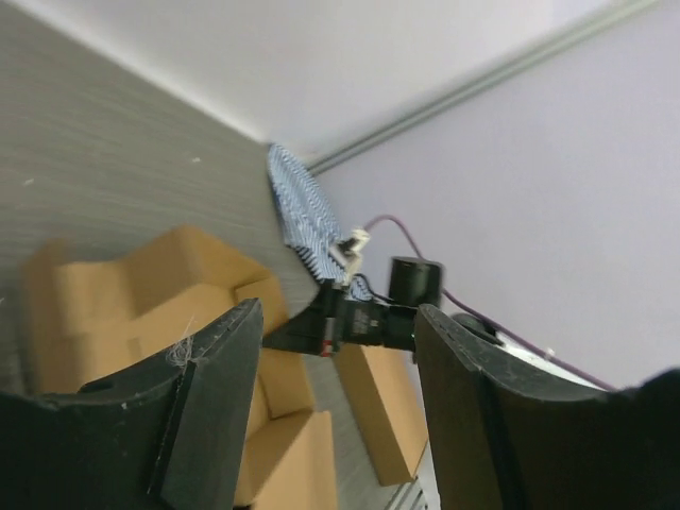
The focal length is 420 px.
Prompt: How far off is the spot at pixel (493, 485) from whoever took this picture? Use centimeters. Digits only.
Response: 7.3

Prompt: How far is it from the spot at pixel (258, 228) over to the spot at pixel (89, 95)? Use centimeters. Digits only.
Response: 30.4

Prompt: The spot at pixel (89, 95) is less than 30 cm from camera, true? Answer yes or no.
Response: No.

